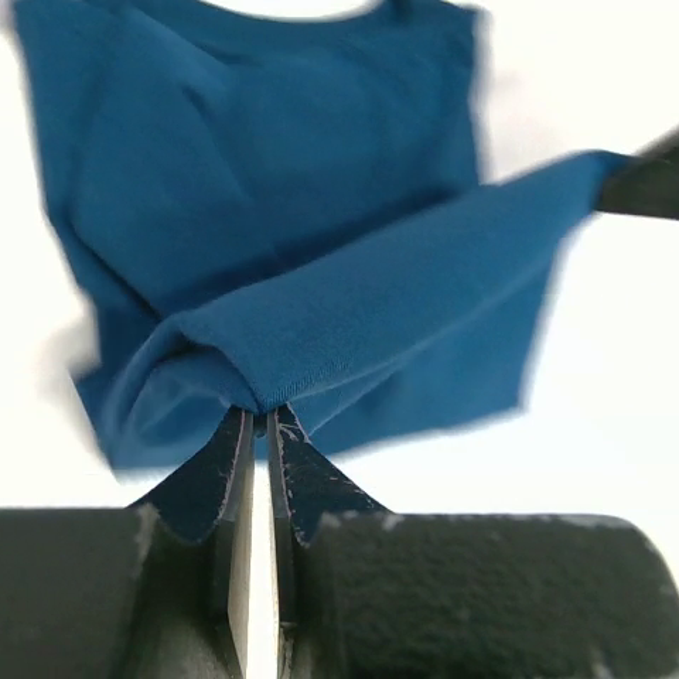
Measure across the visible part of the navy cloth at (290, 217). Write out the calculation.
Real size ~ 23.0 cm
Endpoints: (59, 235), (595, 195)
Size in pixels = sqrt((595 - 59)**2 + (235 - 195)**2) = 537 px
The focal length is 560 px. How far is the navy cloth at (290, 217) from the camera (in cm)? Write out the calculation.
Depth = focal length * real size / size in pixels = 560 * 23.0 / 537 = 24.0 cm
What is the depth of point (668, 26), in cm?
37.0
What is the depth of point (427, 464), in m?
0.30
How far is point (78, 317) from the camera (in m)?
0.25
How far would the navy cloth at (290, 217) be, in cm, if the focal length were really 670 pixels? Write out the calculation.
Depth = focal length * real size / size in pixels = 670 * 23.0 / 537 = 28.7 cm
